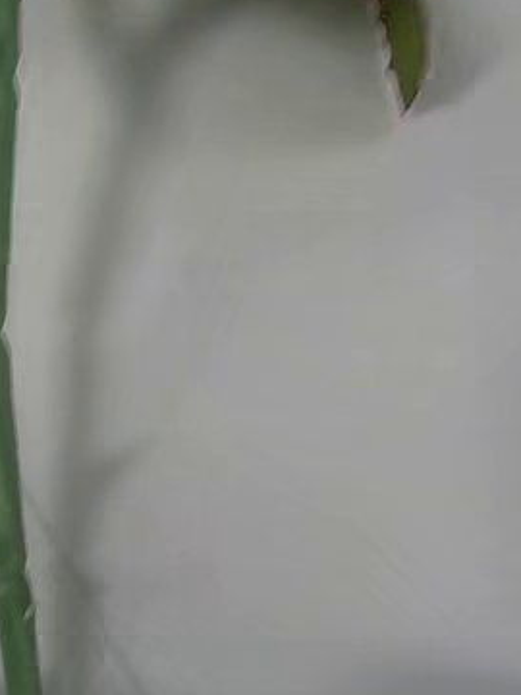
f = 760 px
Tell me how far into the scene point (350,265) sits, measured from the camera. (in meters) I'd say 0.099 m.
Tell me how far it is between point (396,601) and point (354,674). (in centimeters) Best guess: 1.3 cm.
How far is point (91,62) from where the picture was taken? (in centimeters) About 9.8 cm.
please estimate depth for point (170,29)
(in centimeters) 9.6 cm.
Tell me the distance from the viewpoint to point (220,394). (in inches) Its depth is about 4.1 in.
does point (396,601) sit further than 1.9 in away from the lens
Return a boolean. True
